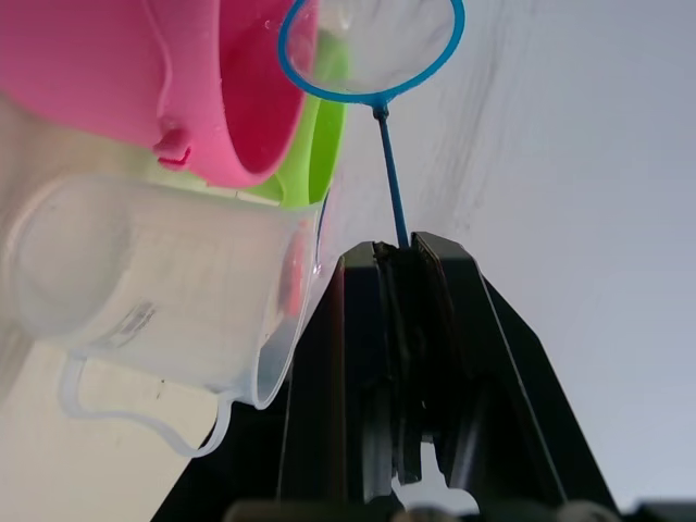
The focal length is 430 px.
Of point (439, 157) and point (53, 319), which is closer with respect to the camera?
point (53, 319)

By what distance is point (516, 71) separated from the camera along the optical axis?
68.1cm

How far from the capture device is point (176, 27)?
12.0 cm

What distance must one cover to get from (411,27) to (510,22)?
609mm

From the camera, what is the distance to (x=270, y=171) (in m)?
0.186

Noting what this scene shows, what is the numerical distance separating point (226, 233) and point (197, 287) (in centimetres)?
2.5

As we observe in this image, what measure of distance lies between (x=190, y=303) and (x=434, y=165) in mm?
638

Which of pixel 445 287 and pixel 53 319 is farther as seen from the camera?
pixel 53 319

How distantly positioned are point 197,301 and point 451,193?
0.645 meters

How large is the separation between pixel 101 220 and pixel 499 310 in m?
0.185

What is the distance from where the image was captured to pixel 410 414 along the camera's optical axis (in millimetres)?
65

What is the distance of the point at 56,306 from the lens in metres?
0.182

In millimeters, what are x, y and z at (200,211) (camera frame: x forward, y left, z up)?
(182, 63, 20)

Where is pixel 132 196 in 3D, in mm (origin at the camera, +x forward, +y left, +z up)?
(188, 96, 27)

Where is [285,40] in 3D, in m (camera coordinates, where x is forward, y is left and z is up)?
(0.144, 0.021, 0.074)

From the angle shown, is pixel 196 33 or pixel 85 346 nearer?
pixel 196 33

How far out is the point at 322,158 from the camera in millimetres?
337

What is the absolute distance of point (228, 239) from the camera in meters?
0.173

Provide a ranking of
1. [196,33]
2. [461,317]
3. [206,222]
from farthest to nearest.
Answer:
[206,222] → [196,33] → [461,317]

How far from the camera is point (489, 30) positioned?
26.39 inches

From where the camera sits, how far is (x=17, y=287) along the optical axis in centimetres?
16.7

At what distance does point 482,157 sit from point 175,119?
66.2 centimetres

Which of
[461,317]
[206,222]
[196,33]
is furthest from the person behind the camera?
[206,222]
